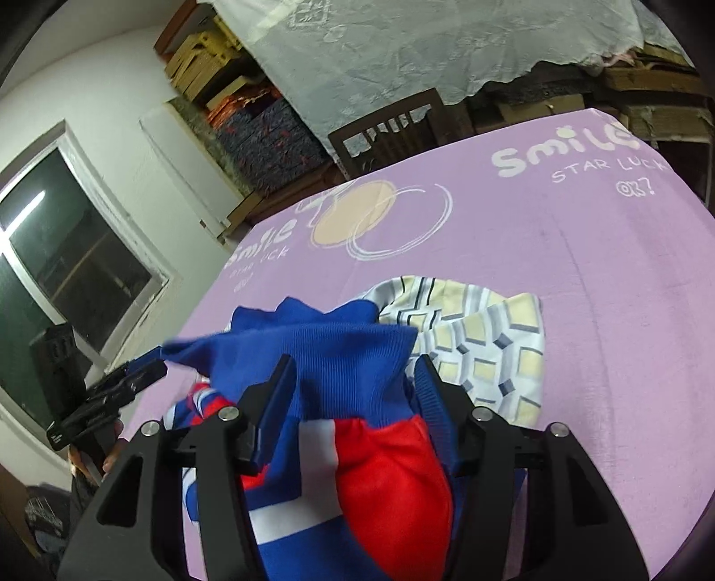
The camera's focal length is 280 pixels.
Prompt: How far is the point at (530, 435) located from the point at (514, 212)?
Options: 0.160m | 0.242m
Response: 0.242m

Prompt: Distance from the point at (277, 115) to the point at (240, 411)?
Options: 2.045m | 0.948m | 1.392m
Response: 1.392m

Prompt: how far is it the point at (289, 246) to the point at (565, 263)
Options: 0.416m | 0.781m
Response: 0.416m

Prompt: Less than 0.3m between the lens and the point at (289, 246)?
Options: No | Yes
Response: No

